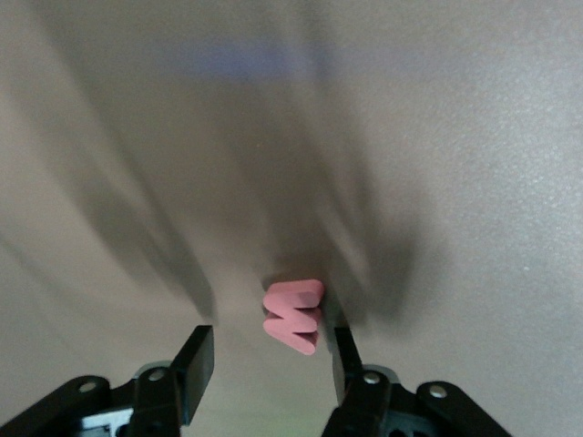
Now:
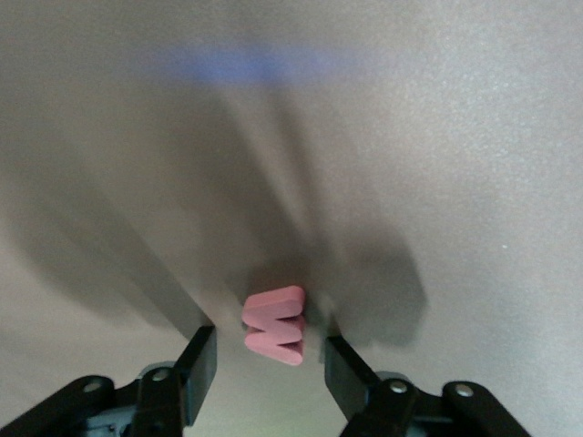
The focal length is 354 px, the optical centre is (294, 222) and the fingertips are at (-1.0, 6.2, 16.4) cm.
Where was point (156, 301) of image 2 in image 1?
[184, 283]
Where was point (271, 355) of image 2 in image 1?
[286, 342]
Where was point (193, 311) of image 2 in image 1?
[217, 295]
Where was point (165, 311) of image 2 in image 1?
[191, 293]
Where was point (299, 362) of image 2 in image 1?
[311, 352]
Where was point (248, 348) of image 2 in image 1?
[266, 332]
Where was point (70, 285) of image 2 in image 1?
[117, 255]
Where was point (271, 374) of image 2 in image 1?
[284, 361]
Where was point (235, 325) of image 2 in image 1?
[256, 309]
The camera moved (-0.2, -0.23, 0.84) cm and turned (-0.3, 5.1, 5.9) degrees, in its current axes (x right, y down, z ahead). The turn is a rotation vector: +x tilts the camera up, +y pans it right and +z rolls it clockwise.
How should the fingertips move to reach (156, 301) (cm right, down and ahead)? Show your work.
Same point in image 1: (184, 283)
Lens distortion: small
Corrected for the turn = (184, 283) rotated by (0.3, -5.1, -5.9) degrees = (156, 296)
Shift in y = 296 − 301 = -5 px, too small to triangulate
Estimated depth ≈ 14.8 cm
Right of the camera = (x − centre x) × depth / focal length = (156 − 294) × 14.8 / 354 = -5.8 cm
Down from the camera = (y − centre y) × depth / focal length = (301 − 222) × 14.8 / 354 = 3.3 cm
Offset = (right, down, depth) − fingertips = (-5.8, 3.3, 14.8) − (-1.0, 6.2, 16.4) = (-4.8, -2.9, -1.6) cm
Between the fingers? no
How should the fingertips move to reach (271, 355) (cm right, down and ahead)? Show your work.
Same point in image 1: (286, 342)
Lens distortion: small
Corrected for the turn = (286, 342) rotated by (0.3, -5.1, -5.9) degrees = (267, 342)
Shift in y = 342 − 355 = -13 px
Pixels from centre = 342 − 222 = 120 px
Depth = (focal length × move down − pixels from centre × move ahead) / shift = (354 × (-0.23) − 120 × 0.84) / (-13) = (-81.42 − 100.8) / (-13) = -182.22 / (-13) = 14.0 cm
Right of the camera = (x − centre x) × depth / focal length = (271 − 294) × 14.0 / 354 = -0.9 cm
Down from the camera = (y − centre y) × depth / focal length = (355 − 222) × 14.0 / 354 = 5.3 cm
Offset = (right, down, depth) − fingertips = (-0.9, 5.3, 14.0) − (-1.0, 6.2, 16.4) = (0.1, -0.9, -2.4) cm
Between the fingers? maybe
